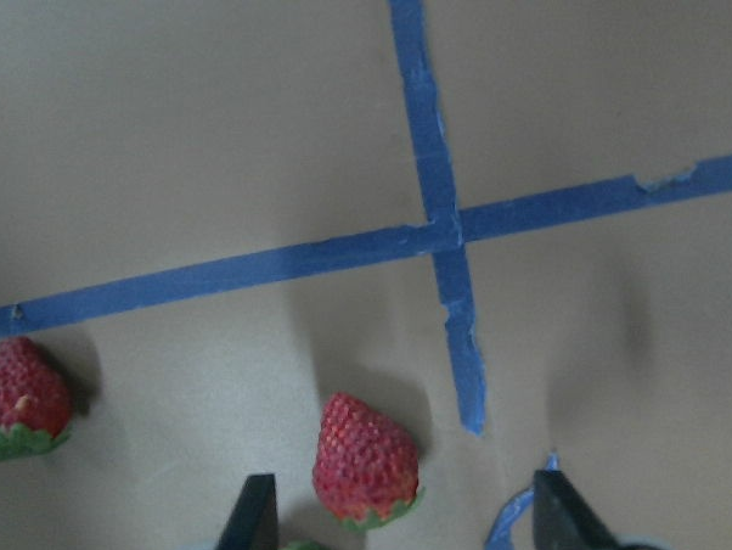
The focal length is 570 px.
required lateral move for the red strawberry at pixel 365,471 = left
the red strawberry at pixel 365,471 camera range (m) = 0.15
up/down move to align with the red strawberry at pixel 365,471 (tool frame) (m) = 0.01 up
